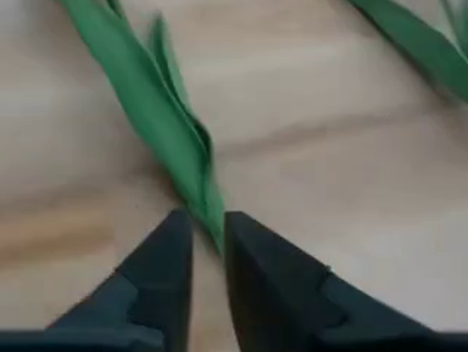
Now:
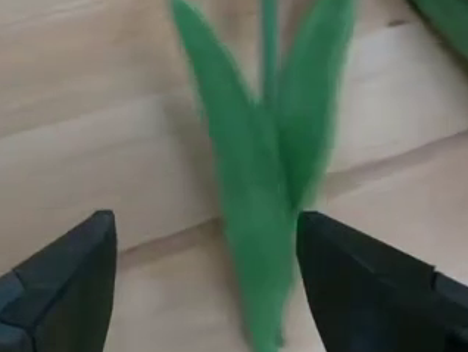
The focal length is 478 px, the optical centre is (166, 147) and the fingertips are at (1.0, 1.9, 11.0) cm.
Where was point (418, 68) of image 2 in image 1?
[382, 64]
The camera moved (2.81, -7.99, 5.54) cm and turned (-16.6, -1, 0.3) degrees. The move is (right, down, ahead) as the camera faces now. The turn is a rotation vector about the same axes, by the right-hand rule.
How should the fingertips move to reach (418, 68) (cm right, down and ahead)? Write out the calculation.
In image 1: (382, 64)
Lens distortion: small
Corrected for the turn = (382, 64) rotated by (16.6, 1, -0.3) degrees = (414, -94)
Parallax in y = -94 - 68 = -162 px
Pixels from centre = -94 - 147 = -241 px
Depth = (focal length * move down - pixels from centre * move ahead) / parallax = (478 * (-7.99) - (-241) * 5.54) / (-162) = (-3819.22 - (-1335.14)) / (-162) = -2484.08 / (-162) = 15.3 cm
Right of the camera: about 8.2 cm
Down from the camera: about -2.6 cm
Offset = (right, down, depth) - fingertips = (8.2, -2.6, 15.3) - (1.0, 1.9, 11.0) = (7.2, -4.5, 4.3) cm
If I closed now, would that point be between the fingertips? no
